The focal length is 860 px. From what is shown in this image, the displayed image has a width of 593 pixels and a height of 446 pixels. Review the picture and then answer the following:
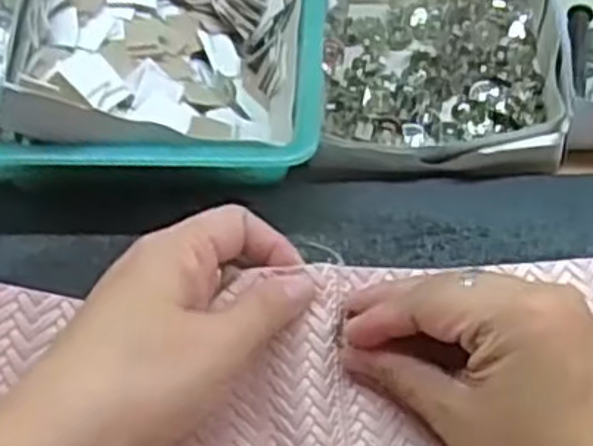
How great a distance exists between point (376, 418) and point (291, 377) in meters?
0.039

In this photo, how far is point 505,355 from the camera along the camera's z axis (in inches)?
11.49

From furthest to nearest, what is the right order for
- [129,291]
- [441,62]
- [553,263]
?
[441,62] → [553,263] → [129,291]

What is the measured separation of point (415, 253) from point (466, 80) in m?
0.128

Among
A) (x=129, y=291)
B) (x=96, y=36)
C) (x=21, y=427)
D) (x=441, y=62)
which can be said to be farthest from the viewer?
(x=441, y=62)

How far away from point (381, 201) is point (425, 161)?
2.9cm

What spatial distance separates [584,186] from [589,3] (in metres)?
0.141

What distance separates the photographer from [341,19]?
1.657ft

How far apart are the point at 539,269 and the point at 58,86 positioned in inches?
9.07

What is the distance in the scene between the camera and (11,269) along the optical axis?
1.353 ft

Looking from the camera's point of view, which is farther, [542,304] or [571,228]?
[571,228]

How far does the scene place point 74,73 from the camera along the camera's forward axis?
410 millimetres

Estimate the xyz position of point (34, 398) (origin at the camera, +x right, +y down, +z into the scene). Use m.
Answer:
(-0.082, 0.055, 0.280)

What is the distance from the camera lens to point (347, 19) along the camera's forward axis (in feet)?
1.657

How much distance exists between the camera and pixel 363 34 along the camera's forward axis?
50.1cm

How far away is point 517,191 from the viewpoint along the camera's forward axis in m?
0.412

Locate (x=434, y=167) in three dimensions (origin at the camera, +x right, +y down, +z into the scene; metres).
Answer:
(0.066, -0.027, 0.413)

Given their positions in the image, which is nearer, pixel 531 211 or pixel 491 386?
pixel 491 386

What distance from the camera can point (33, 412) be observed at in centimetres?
27.6

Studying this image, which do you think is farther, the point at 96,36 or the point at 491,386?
the point at 96,36

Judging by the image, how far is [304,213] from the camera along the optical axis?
0.418m

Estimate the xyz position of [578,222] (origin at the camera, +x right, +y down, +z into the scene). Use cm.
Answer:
(13.3, -0.1, 39.8)

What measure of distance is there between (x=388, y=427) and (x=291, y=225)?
111mm
